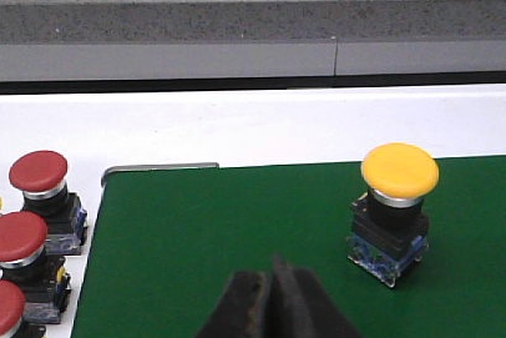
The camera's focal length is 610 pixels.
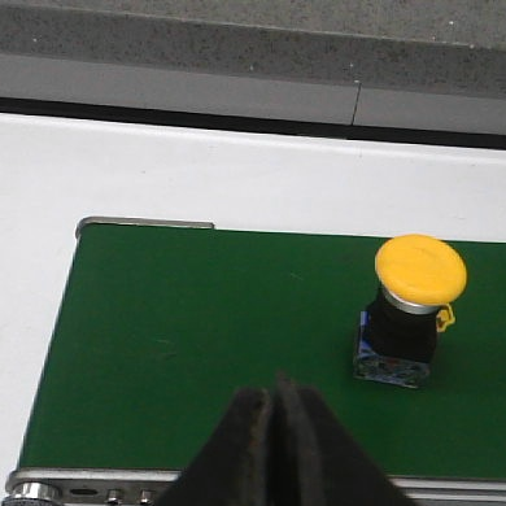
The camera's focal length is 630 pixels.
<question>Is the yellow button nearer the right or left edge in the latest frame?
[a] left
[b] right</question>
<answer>[b] right</answer>
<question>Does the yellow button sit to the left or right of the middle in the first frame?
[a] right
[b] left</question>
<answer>[a] right</answer>
